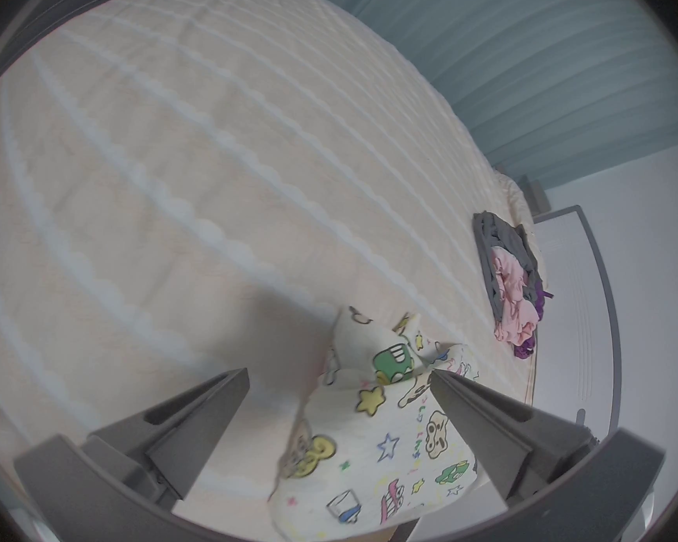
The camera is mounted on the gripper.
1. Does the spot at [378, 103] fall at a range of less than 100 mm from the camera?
No.
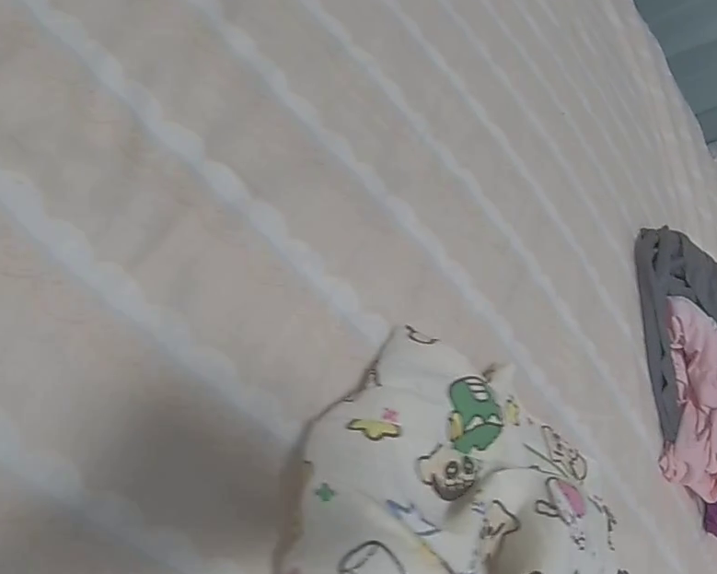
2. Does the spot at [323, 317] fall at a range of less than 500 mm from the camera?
Yes.
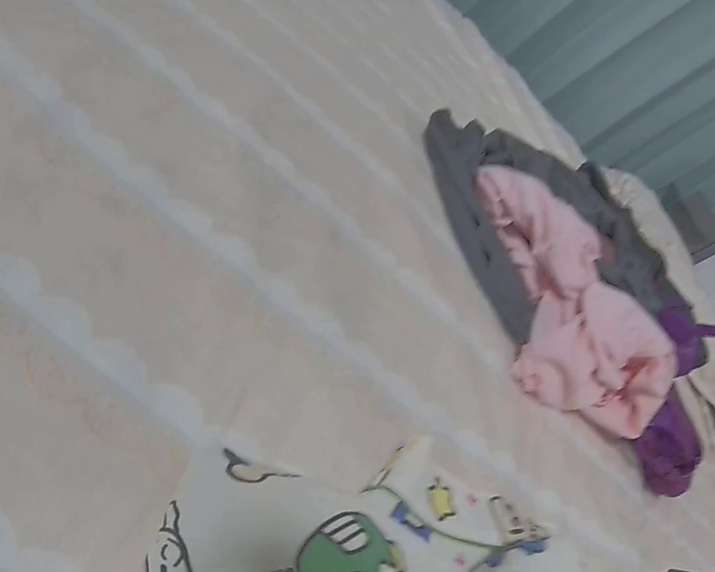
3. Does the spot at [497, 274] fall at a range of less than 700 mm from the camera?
Yes.
